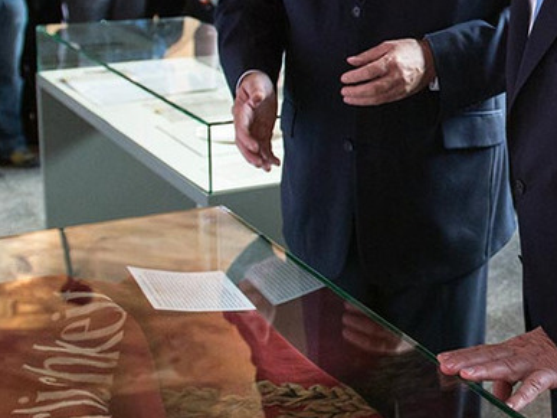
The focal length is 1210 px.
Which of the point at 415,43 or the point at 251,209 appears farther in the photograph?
the point at 251,209

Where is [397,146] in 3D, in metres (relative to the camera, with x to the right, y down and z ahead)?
(0.21, -0.11, 2.17)

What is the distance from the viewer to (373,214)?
7.18ft

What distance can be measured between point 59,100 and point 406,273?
2.06 m

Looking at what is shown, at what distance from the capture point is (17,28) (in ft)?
19.9

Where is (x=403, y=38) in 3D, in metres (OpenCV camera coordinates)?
(0.22, -0.30, 2.11)

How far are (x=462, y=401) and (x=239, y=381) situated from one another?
0.29 metres

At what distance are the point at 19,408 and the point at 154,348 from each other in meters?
0.20

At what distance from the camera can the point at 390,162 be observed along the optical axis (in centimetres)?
217

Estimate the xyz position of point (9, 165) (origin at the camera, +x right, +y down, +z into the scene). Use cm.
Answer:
(-128, -22, 603)

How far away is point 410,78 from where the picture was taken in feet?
6.46

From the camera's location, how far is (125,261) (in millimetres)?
1852

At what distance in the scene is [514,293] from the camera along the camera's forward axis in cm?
421

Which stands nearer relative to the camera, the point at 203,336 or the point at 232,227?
the point at 203,336

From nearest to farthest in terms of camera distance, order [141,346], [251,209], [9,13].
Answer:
[141,346]
[251,209]
[9,13]

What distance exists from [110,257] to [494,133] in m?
0.77

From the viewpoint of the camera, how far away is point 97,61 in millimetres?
3593

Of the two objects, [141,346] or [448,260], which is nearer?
[141,346]

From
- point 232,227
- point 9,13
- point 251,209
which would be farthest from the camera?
point 9,13

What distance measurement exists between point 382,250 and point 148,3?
436 cm

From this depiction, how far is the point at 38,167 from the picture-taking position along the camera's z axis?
594 cm

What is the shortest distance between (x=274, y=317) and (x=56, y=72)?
257 cm

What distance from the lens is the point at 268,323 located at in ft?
5.30
